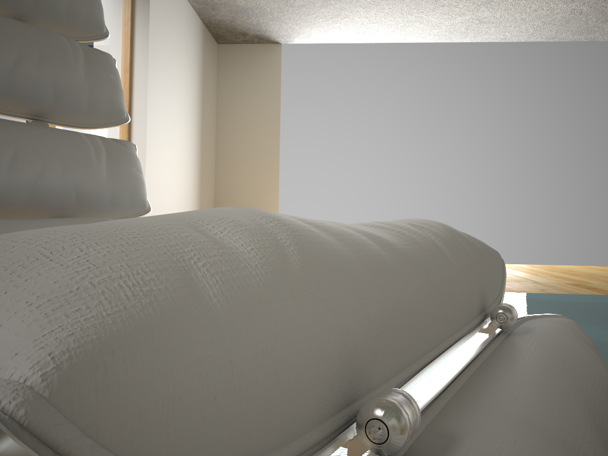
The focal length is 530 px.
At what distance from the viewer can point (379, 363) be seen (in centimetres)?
24

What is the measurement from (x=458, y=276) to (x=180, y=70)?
467 centimetres

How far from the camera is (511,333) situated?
1.47ft

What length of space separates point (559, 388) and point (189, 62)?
5053 millimetres

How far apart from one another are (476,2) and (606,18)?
1.39m

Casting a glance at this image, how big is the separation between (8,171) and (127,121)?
0.28 metres

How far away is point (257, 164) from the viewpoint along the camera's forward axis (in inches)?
236

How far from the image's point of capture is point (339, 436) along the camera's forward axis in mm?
196

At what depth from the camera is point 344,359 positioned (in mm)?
209

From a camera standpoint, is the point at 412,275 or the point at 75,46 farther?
the point at 75,46

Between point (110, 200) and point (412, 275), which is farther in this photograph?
point (110, 200)

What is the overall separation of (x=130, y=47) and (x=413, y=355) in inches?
161

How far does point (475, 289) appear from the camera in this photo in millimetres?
433

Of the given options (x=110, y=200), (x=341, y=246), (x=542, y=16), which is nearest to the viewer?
(x=341, y=246)

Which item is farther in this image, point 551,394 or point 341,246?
point 551,394

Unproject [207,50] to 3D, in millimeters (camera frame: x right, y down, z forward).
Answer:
(-1028, -1720, 5606)

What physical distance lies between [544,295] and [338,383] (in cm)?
324

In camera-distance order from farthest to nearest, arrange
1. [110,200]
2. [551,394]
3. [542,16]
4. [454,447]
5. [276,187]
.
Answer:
[276,187] > [542,16] > [110,200] > [551,394] > [454,447]

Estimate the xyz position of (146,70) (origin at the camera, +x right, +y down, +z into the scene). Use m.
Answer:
(-1.18, -1.06, 3.93)

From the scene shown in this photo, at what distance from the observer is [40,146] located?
2.17ft

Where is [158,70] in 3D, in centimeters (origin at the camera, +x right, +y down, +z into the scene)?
(-115, -112, 416)

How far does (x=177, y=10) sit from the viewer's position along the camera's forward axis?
458 centimetres

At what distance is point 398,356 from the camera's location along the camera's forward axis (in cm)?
26
